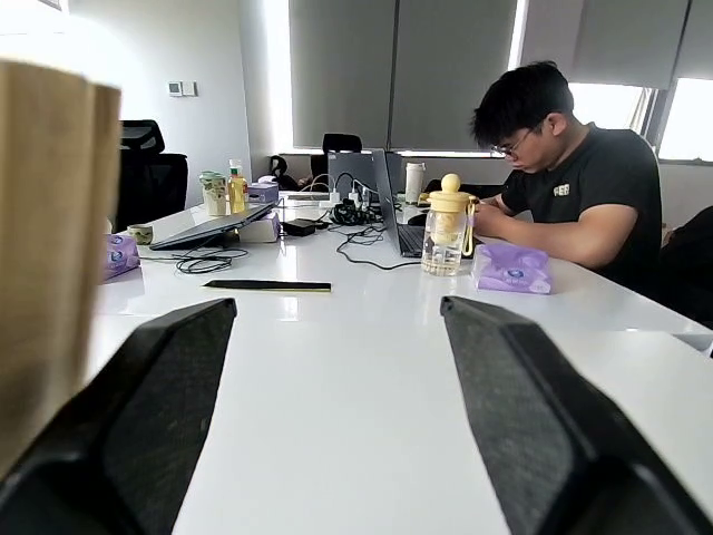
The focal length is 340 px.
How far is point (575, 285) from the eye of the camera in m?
0.620

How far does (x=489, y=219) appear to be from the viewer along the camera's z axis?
0.874 meters

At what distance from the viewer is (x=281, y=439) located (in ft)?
0.900

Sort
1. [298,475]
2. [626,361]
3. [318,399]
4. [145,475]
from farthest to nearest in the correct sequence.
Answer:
[626,361] > [318,399] > [298,475] > [145,475]

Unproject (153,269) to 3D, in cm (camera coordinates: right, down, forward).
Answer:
(-37.8, -3.3, 66.1)

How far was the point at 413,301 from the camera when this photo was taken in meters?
0.542

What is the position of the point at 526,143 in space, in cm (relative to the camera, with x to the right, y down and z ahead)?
(45.6, -36.4, 86.2)

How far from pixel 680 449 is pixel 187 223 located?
114.4 cm

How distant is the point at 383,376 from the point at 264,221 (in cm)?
59.4

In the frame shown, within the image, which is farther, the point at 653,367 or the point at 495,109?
the point at 495,109

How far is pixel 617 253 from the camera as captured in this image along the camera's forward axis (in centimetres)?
71.5

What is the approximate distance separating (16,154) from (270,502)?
23.5 cm

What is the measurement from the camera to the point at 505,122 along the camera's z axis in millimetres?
848

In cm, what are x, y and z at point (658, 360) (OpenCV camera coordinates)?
(36.4, 8.7, 39.3)

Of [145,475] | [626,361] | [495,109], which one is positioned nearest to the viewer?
[145,475]

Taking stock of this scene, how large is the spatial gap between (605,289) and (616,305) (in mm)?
80

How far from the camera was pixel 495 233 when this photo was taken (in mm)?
863

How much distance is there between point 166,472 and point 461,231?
2.062 feet

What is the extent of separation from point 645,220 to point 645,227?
0.020 m

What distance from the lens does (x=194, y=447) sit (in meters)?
0.077

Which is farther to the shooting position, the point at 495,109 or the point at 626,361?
the point at 495,109

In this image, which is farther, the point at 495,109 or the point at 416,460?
the point at 495,109

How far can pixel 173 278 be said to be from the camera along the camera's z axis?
61.7cm
